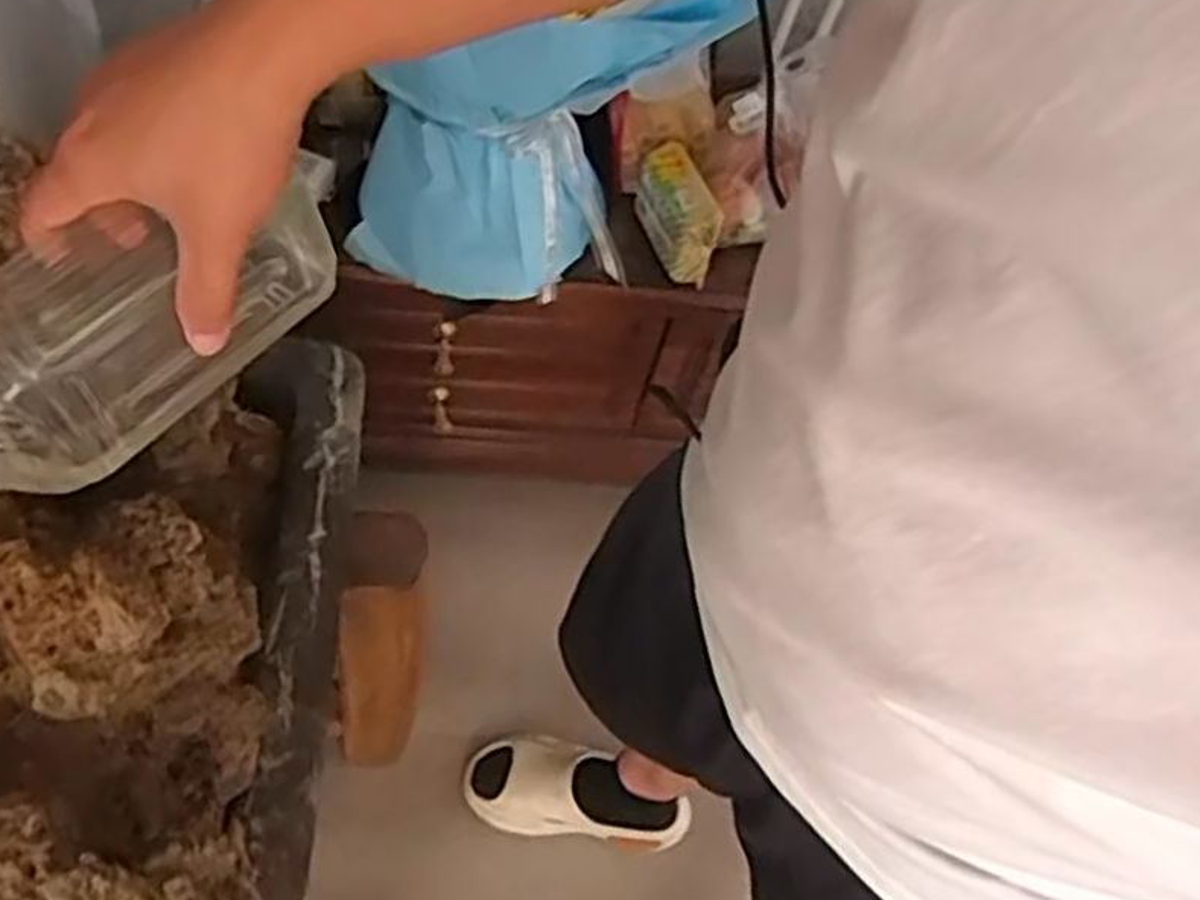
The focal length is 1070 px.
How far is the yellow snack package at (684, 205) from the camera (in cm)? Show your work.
Opposite edges: (642, 157), (704, 281)
Physical span ~ 14.9 cm
Apparent span = sqrt((704 - 642)**2 + (281 - 157)**2) = 139 px
Depth = focal length * physical span / apparent span = 1070 * 14.9 / 139 = 114.7 cm
